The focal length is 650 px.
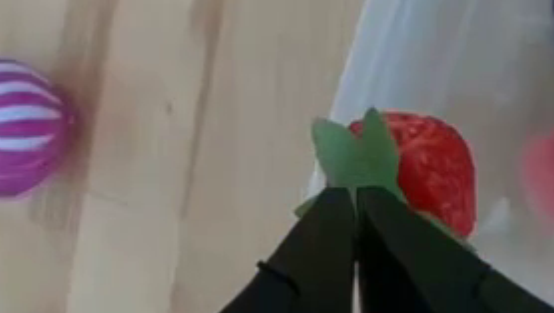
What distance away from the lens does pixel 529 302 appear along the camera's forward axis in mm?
67

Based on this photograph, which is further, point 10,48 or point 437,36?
point 10,48

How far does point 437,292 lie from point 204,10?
0.191m

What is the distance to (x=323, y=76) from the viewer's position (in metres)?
0.228

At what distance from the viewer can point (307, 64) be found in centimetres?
23.0

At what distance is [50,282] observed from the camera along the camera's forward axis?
0.921 feet

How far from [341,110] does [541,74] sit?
0.067 meters

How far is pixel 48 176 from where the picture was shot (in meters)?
0.250

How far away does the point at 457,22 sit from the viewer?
0.689 ft

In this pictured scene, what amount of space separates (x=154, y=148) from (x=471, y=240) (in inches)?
4.88

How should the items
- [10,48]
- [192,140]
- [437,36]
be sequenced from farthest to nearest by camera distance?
[10,48], [192,140], [437,36]

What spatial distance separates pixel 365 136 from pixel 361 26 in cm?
10.8

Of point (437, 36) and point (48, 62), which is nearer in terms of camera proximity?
point (437, 36)

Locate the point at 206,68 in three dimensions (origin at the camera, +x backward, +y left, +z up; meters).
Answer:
(-0.244, 0.027, 0.034)

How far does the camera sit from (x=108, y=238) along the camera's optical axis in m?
0.268

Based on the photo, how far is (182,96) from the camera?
24.9 centimetres

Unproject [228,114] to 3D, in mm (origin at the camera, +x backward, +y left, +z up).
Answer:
(-243, 18, 16)

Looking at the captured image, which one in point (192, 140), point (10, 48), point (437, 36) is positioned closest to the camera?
point (437, 36)

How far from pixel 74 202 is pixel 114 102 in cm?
4.7

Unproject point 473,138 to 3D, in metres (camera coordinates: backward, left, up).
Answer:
(-0.213, -0.065, 0.006)

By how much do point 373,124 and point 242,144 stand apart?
0.124m

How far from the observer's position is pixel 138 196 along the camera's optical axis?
0.261 m

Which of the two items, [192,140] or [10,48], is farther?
[10,48]
